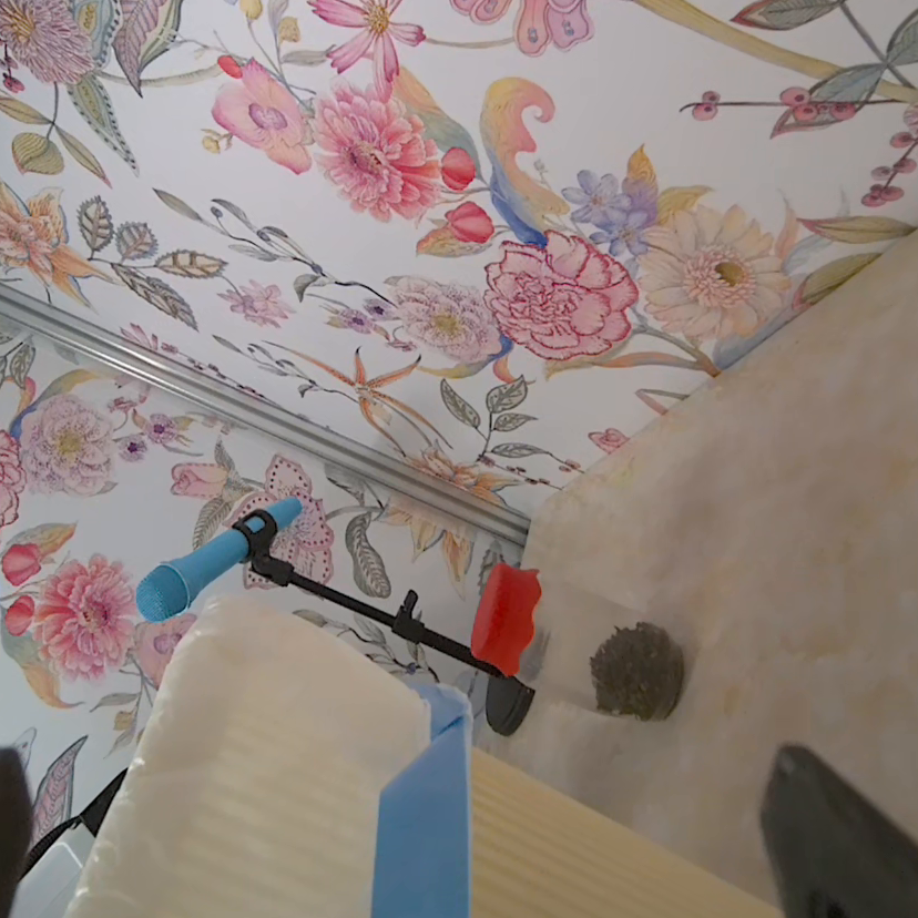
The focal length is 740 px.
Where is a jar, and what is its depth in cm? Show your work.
Position in the image: (579, 648)
Endpoints: (479, 608), (681, 691)
Size in the image = sqrt((681 - 479)**2 + (691 - 608)**2) = 218 px
True size ~ 14.7 cm
Distance = focal length * true size / size in the image = 740 * 14.7 / 218 = 49.9 cm
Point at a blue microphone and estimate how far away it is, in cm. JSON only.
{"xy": [180, 579], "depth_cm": 71.3}
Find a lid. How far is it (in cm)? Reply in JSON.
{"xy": [505, 624], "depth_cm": 51.9}
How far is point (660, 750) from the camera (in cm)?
51.7
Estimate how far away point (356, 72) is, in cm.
51.4
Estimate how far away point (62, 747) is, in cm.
83.5
